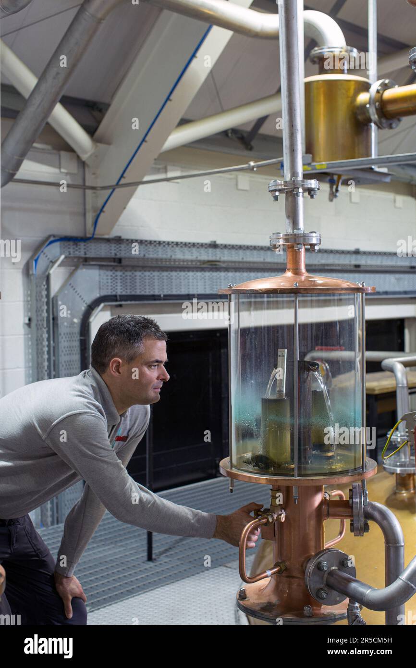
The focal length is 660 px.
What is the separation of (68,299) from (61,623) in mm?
2401

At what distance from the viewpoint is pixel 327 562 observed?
139cm

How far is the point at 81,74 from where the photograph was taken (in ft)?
12.4

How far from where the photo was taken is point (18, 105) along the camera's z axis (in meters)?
3.75

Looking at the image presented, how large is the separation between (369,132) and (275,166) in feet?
9.90

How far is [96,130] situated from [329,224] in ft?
8.47

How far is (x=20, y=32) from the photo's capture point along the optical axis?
3352 millimetres

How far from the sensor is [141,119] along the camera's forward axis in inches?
146

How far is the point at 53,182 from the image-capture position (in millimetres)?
4039

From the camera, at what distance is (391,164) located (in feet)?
7.06

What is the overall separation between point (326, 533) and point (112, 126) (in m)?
2.77

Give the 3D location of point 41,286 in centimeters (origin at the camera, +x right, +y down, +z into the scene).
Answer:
(-102, -29, 402)

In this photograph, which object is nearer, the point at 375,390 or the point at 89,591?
the point at 89,591

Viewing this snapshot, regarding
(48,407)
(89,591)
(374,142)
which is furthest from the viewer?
(89,591)

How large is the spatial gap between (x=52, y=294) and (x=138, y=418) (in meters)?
2.26

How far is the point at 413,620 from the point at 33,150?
3.35 meters

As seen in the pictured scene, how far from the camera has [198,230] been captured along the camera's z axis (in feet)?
16.3

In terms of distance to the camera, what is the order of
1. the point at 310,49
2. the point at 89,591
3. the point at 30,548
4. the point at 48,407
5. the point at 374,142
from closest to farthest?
1. the point at 48,407
2. the point at 30,548
3. the point at 374,142
4. the point at 89,591
5. the point at 310,49

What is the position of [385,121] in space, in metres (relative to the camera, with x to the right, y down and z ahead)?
(0.64, -0.77, 2.38)

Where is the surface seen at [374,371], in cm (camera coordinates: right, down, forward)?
(170, 38, 671)

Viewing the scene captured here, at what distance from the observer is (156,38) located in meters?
3.49

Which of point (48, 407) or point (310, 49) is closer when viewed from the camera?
point (48, 407)

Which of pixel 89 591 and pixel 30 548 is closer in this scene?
pixel 30 548
